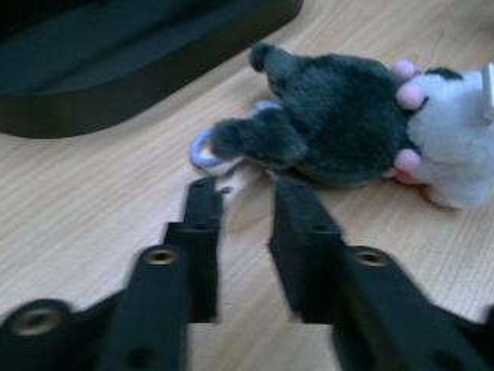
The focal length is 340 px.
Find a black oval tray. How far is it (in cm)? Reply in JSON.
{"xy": [54, 65], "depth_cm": 23.0}
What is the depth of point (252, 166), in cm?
17.9
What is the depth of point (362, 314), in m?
0.06
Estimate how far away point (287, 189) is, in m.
0.10
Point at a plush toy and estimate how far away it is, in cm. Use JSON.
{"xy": [366, 122], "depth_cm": 14.6}
